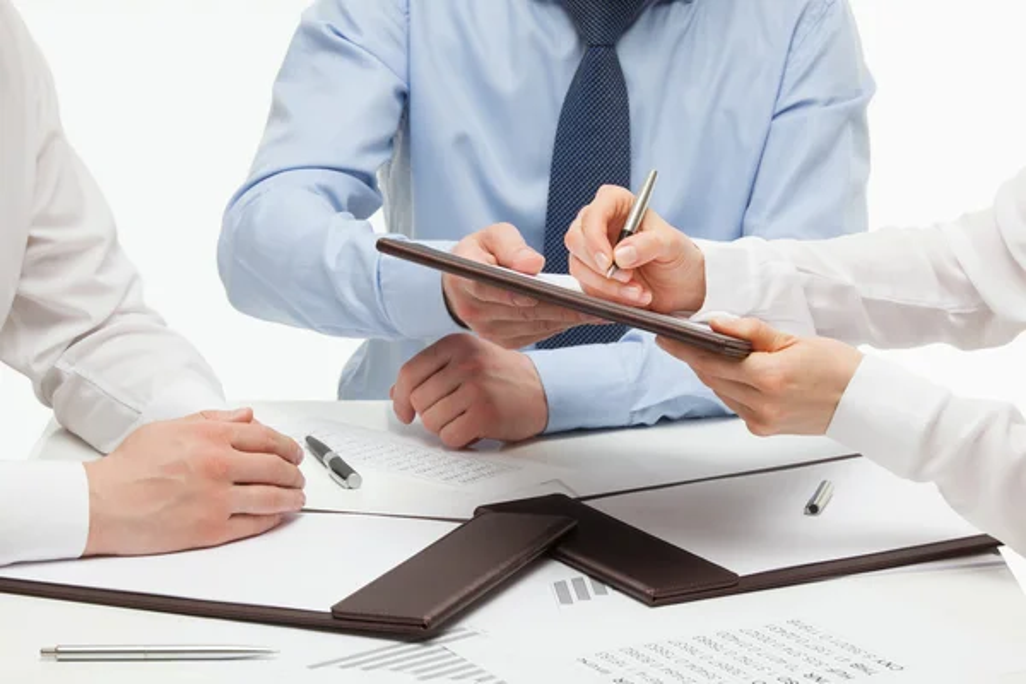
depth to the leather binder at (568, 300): 1.21m
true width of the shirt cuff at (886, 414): 0.07m
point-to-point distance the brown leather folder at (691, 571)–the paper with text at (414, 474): 0.27m
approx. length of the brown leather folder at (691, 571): 0.31m
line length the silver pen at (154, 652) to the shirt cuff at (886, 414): 0.47m
